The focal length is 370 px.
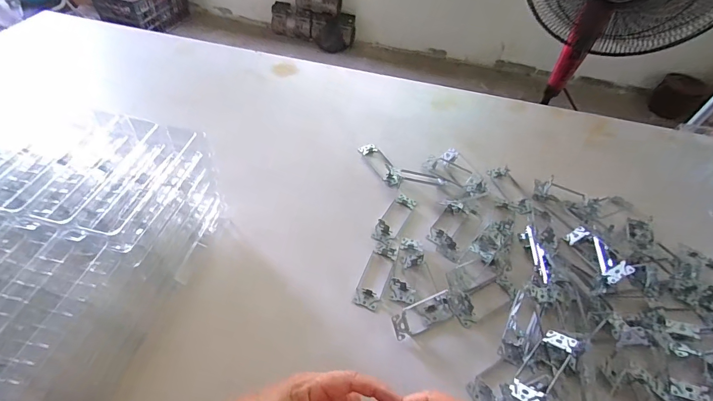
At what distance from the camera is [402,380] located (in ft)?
1.485

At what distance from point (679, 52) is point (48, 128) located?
2.872 m

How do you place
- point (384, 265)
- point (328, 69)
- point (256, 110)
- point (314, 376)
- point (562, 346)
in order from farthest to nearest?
point (328, 69) → point (256, 110) → point (384, 265) → point (562, 346) → point (314, 376)

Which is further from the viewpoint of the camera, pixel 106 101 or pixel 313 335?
pixel 106 101

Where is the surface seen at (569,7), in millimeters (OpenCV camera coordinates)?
(521, -474, 935)

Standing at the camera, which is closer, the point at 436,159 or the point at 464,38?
the point at 436,159

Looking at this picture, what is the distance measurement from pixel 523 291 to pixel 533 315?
34mm

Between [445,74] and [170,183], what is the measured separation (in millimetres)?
2122

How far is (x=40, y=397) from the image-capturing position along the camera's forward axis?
29.3cm

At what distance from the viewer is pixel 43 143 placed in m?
0.580

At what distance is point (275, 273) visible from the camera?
531 millimetres

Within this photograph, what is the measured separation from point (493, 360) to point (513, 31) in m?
2.315

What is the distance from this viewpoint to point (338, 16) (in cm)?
236.9

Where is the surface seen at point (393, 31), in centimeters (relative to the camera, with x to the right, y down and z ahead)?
(26.1, -121.9, 268.9)

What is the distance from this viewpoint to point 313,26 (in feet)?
8.120

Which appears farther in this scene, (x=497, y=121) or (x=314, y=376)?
(x=497, y=121)

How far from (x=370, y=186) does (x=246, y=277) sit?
261 millimetres

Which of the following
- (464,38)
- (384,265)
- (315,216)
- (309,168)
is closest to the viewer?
(384,265)

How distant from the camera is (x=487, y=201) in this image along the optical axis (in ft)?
2.126

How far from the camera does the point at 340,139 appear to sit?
730 mm

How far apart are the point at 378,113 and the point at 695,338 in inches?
24.09

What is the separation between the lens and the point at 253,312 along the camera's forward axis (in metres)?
0.485

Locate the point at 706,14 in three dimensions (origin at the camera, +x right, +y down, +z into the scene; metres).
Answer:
(0.764, -0.406, 0.842)
